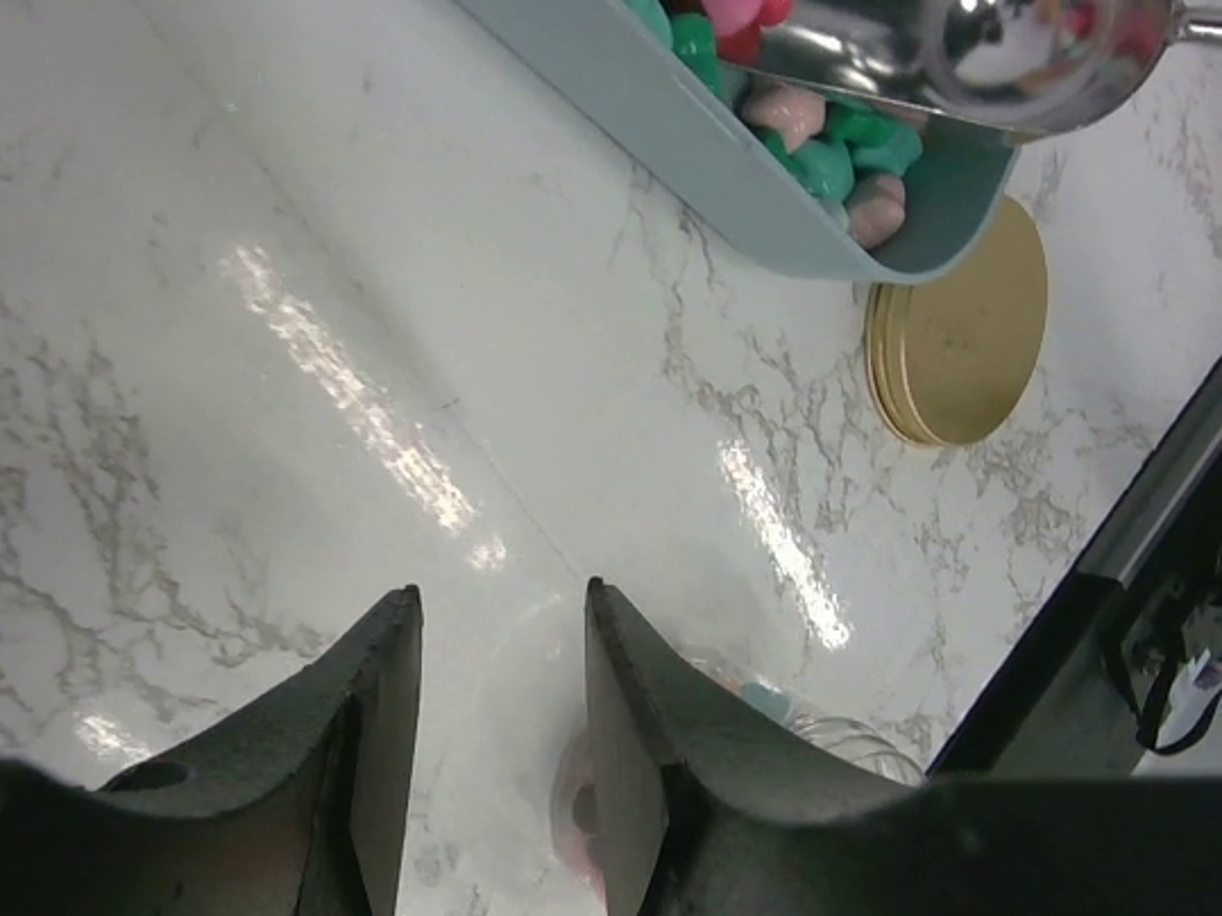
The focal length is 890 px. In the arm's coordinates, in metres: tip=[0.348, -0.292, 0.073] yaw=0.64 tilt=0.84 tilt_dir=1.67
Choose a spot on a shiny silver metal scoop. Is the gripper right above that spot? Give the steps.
Shiny silver metal scoop: pixel (1023, 46)
Where the gripper would land: (364, 536)
Gap right in the image ≈ 0.132 m
Gap up in the image ≈ 0.107 m
Image right, in the arm's axes = (cos(yaw), sin(yaw)) = (cos(0.64), sin(0.64)) = (0.802, 0.597)
Image up, in the arm's axes = (-sin(yaw), cos(yaw)) = (-0.597, 0.802)
Move = gap right × image right + gap up × image up = 0.132 × (0.802, 0.597) + 0.107 × (-0.597, 0.802) = (0.042, 0.165) m
Target = tip + move = (0.348, -0.292) + (0.042, 0.165) = (0.390, -0.127) m
Length of the move = √(0.042² + 0.165²) = 0.170 m
Lined up (within 0.02 m)? 0.170 ≥ 0.02, so no
